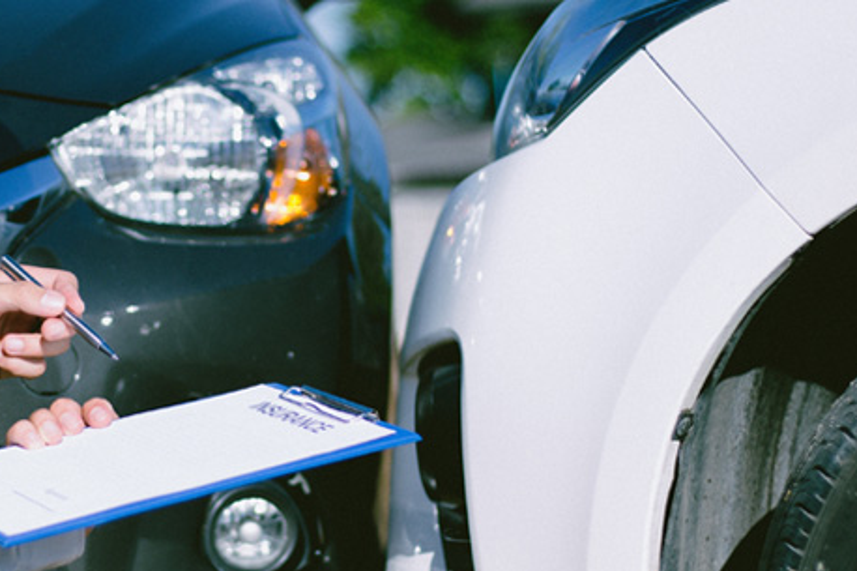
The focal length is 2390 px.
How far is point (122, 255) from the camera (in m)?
2.053
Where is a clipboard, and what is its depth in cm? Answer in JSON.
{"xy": [150, 461], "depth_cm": 173.0}
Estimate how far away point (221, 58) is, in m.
2.169
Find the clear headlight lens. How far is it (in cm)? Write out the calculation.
Pixel: (214, 148)
Edge pixels: (62, 173), (335, 124)
Span in pixels = √((335 - 62)² + (173 - 124)²) = 277 px
True span ≈ 24.6 cm
Depth = focal length × true span / span in pixels = 2390 × 24.6 / 277 = 212.3 cm
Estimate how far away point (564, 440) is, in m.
1.862
